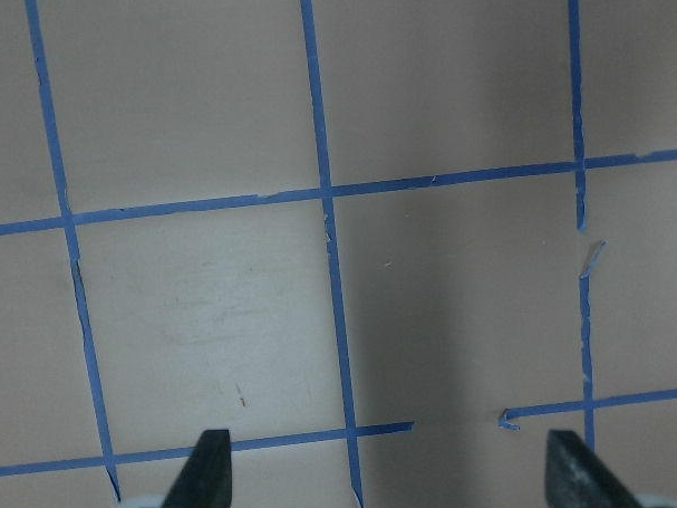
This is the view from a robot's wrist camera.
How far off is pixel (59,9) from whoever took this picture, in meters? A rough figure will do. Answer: 0.46 meters.
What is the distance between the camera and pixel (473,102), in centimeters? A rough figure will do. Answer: 48 centimeters.
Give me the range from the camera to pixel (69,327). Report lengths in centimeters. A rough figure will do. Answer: 50 centimeters.
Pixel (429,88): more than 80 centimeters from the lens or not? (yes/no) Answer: No.
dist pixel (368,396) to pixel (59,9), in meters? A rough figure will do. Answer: 0.46 meters.
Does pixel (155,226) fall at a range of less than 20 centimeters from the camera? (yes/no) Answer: No.
